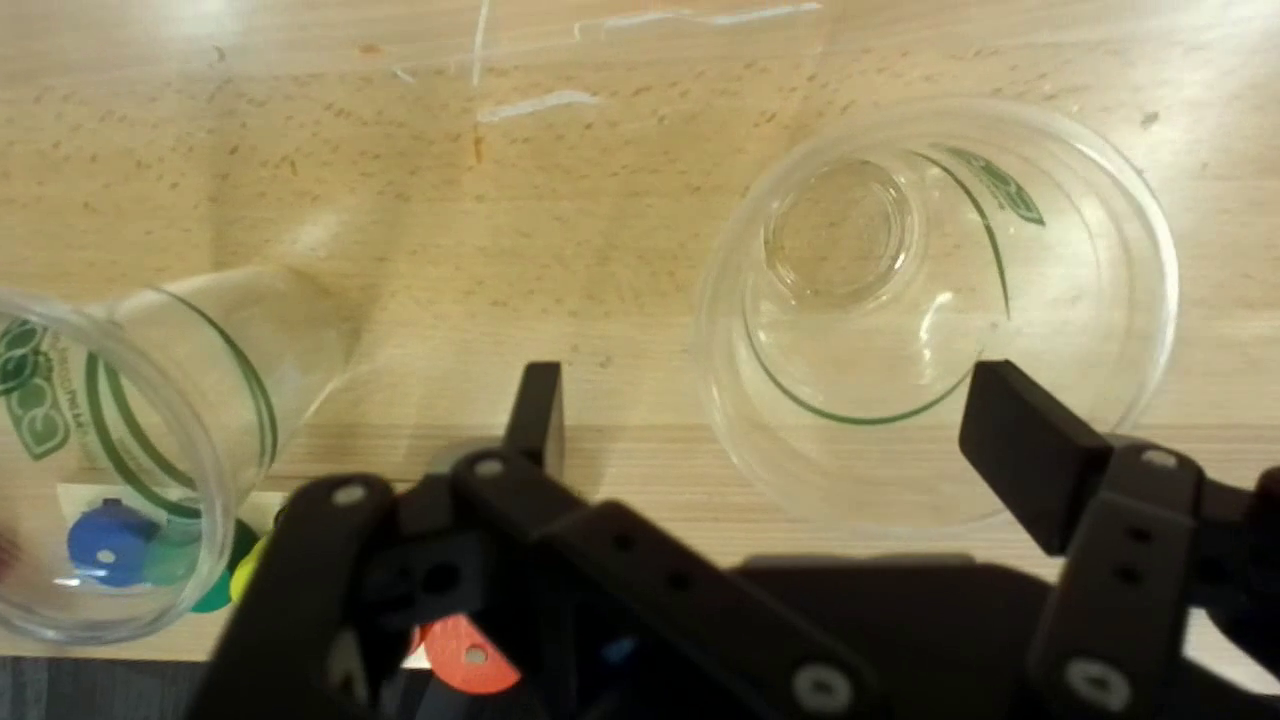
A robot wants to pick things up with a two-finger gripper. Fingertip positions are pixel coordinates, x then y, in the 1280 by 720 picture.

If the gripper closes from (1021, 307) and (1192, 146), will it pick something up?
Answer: Yes

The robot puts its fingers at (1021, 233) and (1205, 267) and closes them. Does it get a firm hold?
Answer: No

